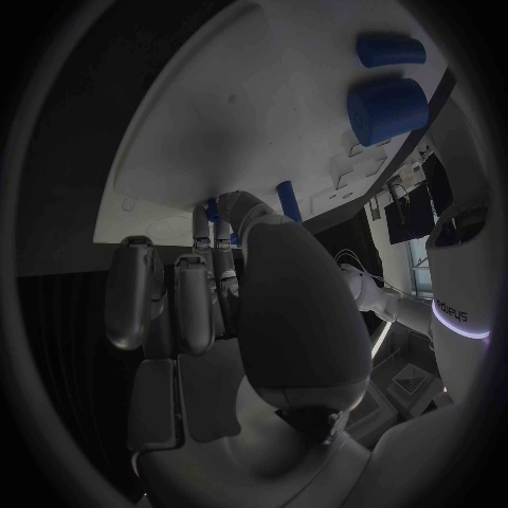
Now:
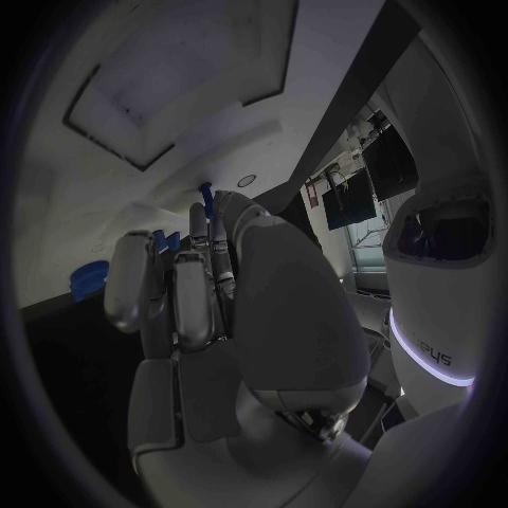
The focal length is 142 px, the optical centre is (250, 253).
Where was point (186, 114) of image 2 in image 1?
[353, 178]
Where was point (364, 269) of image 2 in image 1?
[423, 294]
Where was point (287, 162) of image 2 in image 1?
[366, 186]
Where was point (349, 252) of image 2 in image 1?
[410, 271]
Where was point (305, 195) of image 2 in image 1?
[367, 207]
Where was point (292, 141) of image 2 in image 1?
[371, 177]
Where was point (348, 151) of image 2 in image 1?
[409, 164]
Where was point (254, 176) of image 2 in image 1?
[351, 194]
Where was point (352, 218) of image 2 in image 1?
[414, 233]
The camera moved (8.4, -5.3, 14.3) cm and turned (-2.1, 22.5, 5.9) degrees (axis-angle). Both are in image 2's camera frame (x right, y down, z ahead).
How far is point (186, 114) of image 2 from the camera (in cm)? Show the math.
In image 1: (353, 178)
Lens distortion: too large to triangulate
Estimated depth ≈ 4.0 cm
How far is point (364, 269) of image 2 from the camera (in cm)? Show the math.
In image 1: (423, 294)
Lens distortion: too large to triangulate
Estimated depth ≈ 306.3 cm
